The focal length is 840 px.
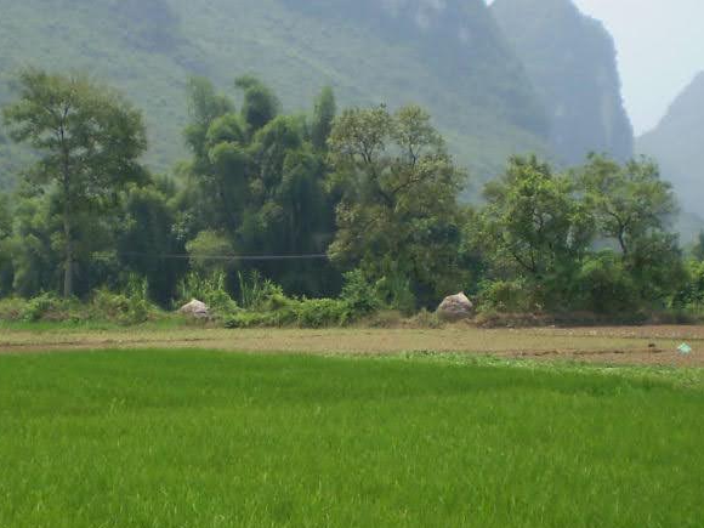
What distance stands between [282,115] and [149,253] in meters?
11.6

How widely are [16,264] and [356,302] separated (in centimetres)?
2290

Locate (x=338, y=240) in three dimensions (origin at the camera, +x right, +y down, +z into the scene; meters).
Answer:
(-0.79, -1.15, 41.27)

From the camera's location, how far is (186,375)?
15.1 metres

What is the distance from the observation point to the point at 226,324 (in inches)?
1478

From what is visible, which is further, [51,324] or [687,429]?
[51,324]

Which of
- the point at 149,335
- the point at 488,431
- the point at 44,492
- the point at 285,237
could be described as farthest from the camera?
the point at 285,237

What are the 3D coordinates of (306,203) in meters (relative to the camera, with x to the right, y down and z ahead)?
(-2.76, -3.54, 48.50)

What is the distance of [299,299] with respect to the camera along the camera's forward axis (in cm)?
4042

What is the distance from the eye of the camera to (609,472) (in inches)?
265

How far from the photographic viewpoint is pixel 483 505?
18.2 ft

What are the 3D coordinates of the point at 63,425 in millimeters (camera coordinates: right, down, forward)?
(-3159, 1765, 8872)

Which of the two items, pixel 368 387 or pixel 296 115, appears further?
pixel 296 115

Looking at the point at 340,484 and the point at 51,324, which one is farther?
the point at 51,324

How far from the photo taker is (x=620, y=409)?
35.0 ft

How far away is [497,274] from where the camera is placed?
3737cm

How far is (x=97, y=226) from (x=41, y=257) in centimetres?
443

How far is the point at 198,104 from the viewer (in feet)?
179

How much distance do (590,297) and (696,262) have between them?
7.21 metres

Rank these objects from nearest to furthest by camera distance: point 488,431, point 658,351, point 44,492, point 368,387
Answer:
point 44,492
point 488,431
point 368,387
point 658,351

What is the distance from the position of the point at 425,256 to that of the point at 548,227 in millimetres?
7104

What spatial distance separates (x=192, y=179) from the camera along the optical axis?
51234 millimetres

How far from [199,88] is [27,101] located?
53.3 feet
